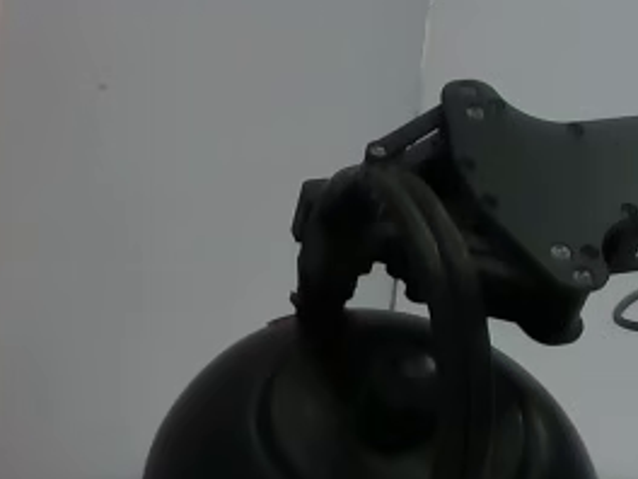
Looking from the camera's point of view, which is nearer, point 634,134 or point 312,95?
point 634,134

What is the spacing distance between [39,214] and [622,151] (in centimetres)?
32.2

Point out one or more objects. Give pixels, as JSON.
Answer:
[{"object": "handle", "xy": [428, 289]}]

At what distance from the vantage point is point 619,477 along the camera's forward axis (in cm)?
92.7

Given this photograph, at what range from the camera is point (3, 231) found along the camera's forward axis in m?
0.647

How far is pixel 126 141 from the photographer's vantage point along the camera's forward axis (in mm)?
715

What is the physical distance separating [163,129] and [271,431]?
38.9 centimetres

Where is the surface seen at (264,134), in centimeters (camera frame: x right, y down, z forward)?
(-3.0, -5.9, 82.0)

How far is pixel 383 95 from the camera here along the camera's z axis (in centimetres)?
93.5

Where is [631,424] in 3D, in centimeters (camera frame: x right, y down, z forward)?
(19.4, 11.6, 92.4)

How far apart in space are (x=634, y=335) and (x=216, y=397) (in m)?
0.583

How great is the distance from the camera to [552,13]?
3.090 feet

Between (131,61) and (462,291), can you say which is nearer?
(462,291)

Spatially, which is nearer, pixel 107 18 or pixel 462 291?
pixel 462 291

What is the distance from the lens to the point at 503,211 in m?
0.393

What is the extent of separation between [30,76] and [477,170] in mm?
308

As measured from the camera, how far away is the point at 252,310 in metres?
0.836

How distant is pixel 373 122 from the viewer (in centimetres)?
92.7
